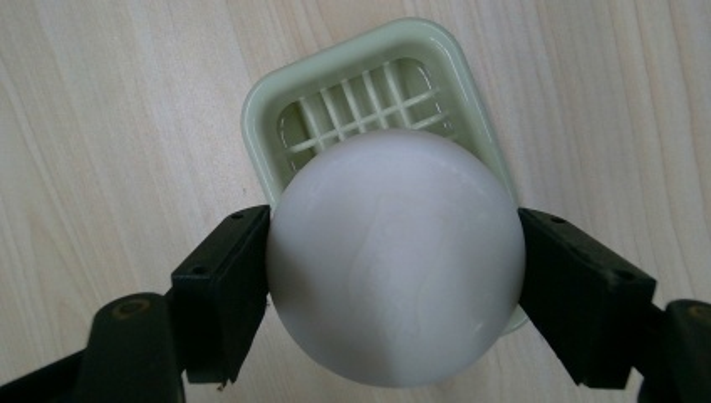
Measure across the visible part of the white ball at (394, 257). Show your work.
Actual span ≈ 5.6 cm
Edge pixels: (267, 257), (524, 257)
Span in pixels = 524 - 267 = 257 px
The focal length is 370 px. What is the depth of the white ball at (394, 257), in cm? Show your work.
Depth = focal length * actual span / span in pixels = 370 * 5.6 / 257 = 8.1 cm
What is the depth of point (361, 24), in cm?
16.0
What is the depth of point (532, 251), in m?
0.083
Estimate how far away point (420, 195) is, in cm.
7.3
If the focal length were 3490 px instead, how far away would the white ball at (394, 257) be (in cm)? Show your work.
Depth = focal length * actual span / span in pixels = 3490 * 5.6 / 257 = 76.0 cm
